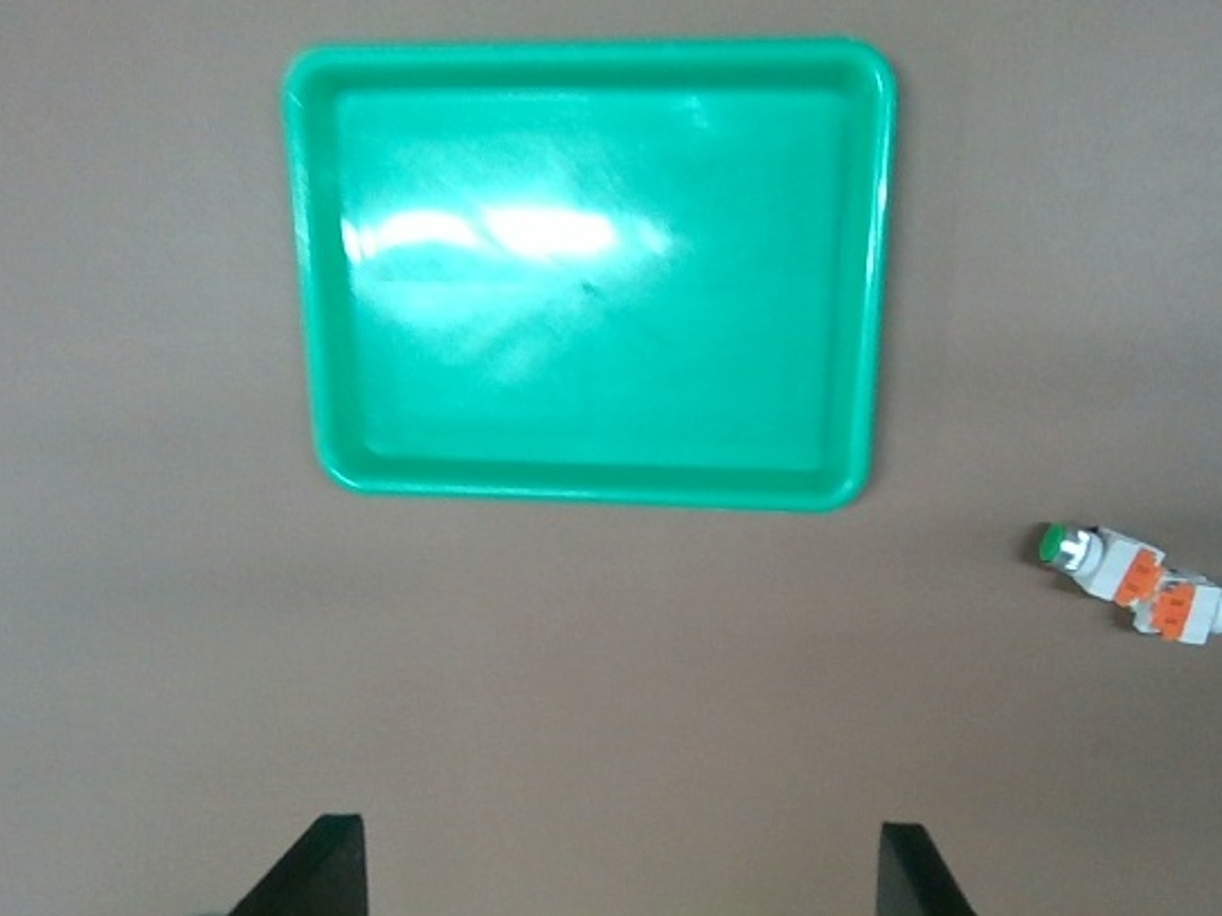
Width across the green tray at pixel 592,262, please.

34 centimetres.

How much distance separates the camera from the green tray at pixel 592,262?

51 centimetres.

